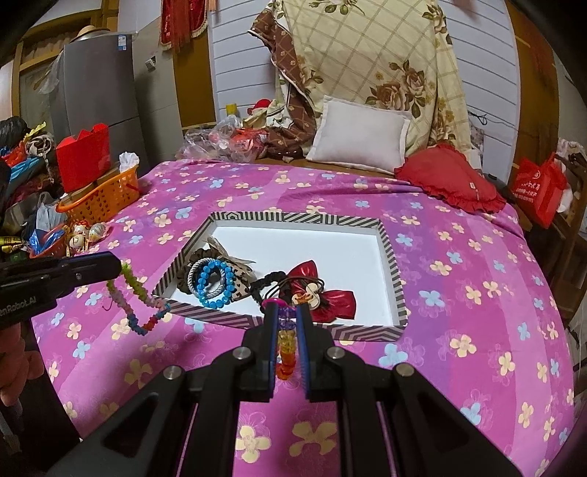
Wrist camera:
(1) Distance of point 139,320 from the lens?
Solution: 272 mm
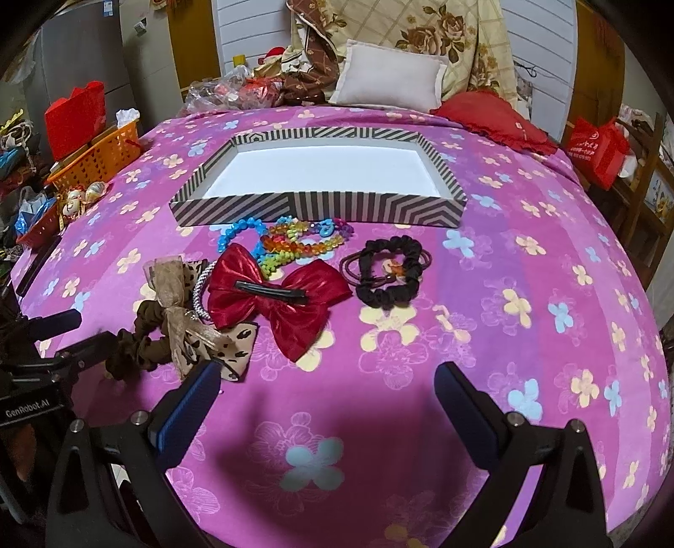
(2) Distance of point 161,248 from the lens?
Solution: 251 mm
